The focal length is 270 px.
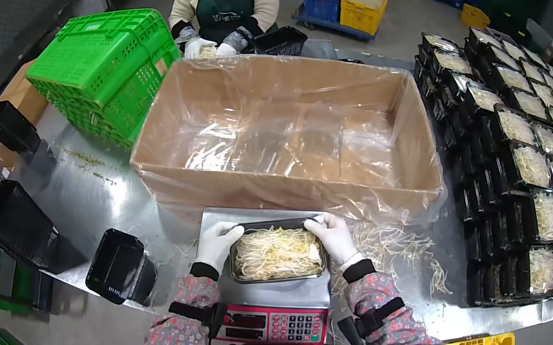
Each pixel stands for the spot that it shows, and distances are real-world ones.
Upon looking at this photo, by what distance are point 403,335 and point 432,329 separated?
0.360 metres

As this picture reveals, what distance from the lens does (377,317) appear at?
14.68 inches

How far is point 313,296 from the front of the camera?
51.7 cm

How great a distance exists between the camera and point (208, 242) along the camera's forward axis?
491mm

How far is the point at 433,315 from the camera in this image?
1.839 feet

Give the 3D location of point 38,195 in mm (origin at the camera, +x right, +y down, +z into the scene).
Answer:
(-912, 65, 741)

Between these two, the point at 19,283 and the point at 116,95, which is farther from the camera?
the point at 19,283

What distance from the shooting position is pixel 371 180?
2.440 feet

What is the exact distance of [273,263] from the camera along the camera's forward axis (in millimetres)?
490

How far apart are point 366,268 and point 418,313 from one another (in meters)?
0.303

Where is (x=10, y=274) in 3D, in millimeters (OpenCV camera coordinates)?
(-1296, 470, 766)

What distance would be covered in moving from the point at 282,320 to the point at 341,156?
0.491 meters

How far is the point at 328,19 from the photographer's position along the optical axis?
2.384 metres

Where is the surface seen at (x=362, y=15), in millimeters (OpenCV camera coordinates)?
(832, -1483, 2151)

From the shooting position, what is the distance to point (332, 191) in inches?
22.20

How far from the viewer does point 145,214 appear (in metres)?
0.724

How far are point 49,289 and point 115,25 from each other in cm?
160.9

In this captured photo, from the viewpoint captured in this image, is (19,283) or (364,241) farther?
(19,283)

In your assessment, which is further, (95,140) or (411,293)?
(95,140)

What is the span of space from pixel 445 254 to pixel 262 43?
2.971ft

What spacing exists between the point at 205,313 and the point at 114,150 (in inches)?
28.12
